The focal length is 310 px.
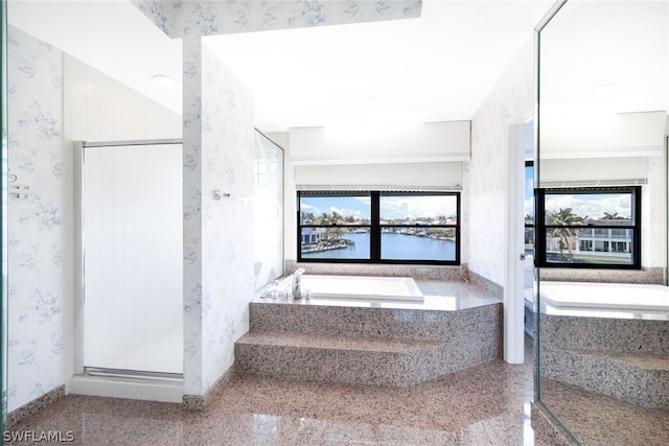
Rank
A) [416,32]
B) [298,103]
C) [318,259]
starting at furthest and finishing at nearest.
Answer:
[318,259], [298,103], [416,32]

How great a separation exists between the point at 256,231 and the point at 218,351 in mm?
1172

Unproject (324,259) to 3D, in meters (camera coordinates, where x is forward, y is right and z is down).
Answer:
(3.93, -0.12, 0.46)

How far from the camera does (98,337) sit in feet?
7.63

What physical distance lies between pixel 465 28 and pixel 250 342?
250 cm

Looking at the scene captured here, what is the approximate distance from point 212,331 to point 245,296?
1.62ft

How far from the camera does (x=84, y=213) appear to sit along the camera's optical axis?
7.23ft

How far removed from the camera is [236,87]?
7.73 ft

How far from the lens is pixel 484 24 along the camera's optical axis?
1810mm

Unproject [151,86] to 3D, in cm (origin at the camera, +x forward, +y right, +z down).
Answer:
(241, -141, -105)

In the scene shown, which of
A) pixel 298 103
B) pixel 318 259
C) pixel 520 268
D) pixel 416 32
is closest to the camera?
pixel 416 32

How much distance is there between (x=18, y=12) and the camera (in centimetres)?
157

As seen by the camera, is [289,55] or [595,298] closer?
[595,298]

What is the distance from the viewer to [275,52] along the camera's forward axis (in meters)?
2.06

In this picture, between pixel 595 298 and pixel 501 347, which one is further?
pixel 501 347

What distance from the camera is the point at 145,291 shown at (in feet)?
8.70

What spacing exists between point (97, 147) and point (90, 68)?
587 millimetres

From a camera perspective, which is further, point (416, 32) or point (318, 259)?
point (318, 259)

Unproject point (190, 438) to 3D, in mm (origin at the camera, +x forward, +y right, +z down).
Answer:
(1669, -763, 1144)

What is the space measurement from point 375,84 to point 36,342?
9.44 feet

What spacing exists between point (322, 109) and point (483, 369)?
263cm

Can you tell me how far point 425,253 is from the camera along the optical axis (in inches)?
151

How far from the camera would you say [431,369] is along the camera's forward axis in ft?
7.39
